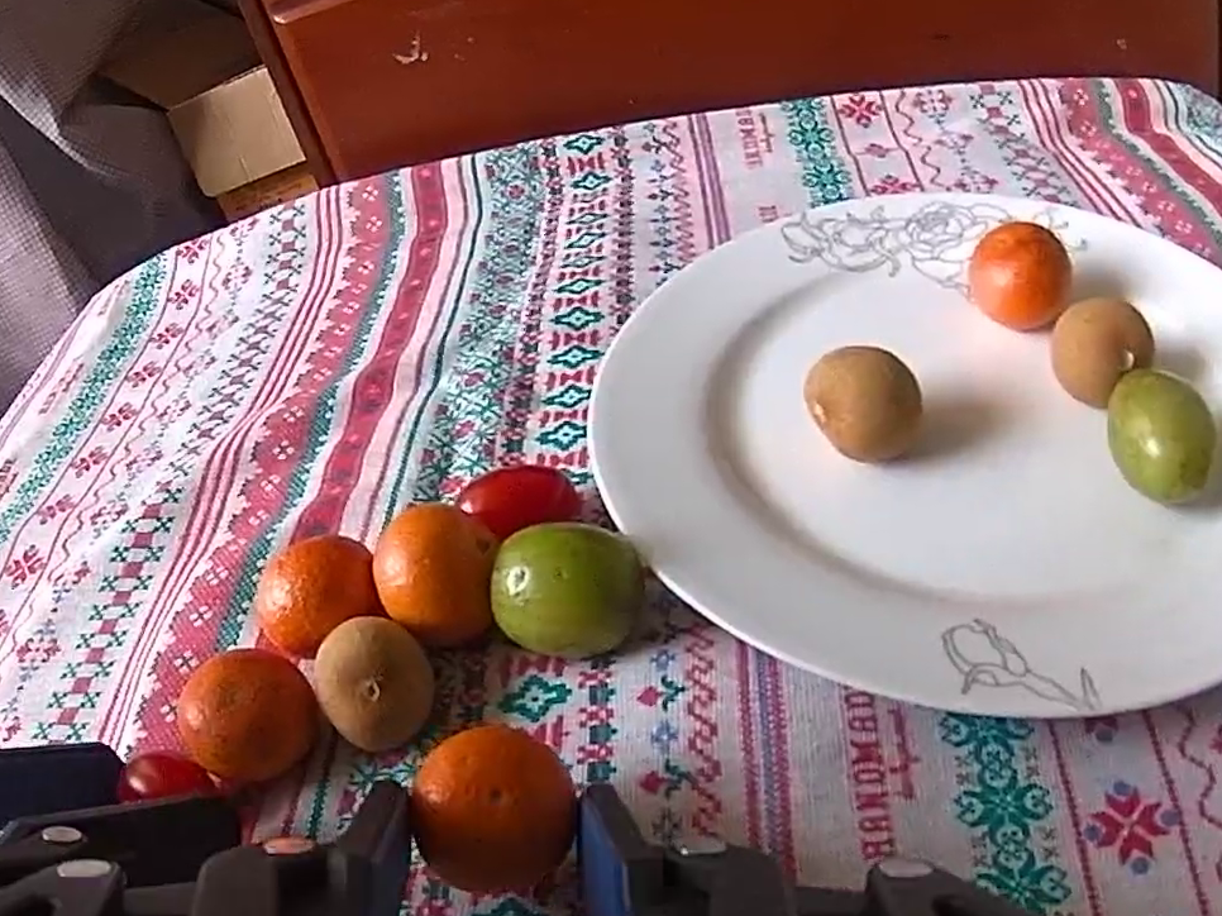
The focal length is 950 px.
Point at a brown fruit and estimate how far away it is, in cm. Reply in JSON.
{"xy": [863, 392], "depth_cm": 20.2}
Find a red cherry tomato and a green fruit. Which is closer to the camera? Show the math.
Red cherry tomato: at (518, 495), depth ≈ 22.8 cm
Green fruit: at (567, 581), depth ≈ 19.3 cm
Comparison: 19.3 < 22.8
Closer: green fruit
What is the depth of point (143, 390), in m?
0.374
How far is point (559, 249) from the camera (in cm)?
33.4
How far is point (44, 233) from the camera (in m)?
0.524
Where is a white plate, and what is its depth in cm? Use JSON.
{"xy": [989, 575], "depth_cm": 18.1}
